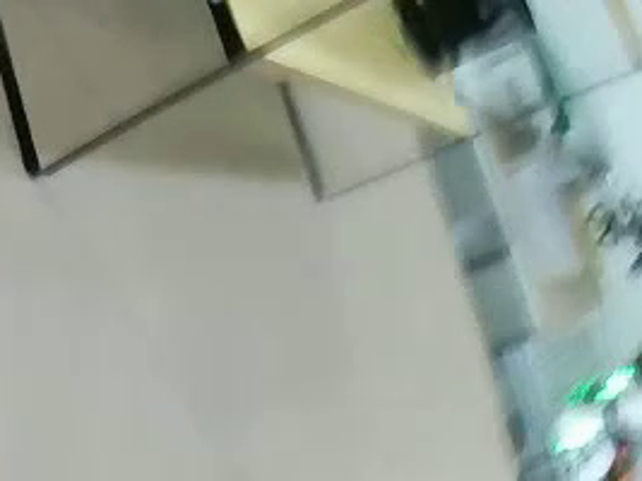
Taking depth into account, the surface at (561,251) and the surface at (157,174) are 1.926 metres apart.
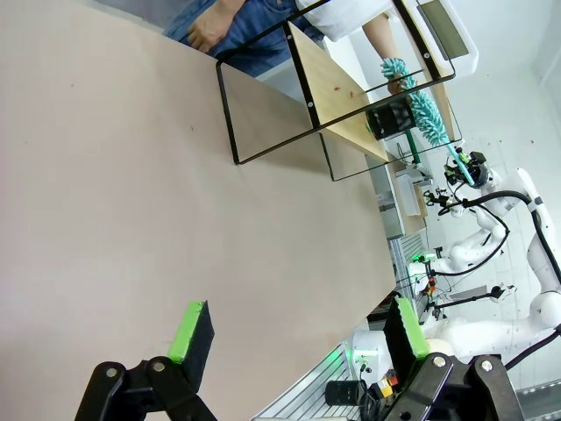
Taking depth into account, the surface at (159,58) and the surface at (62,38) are 0.162 metres apart.
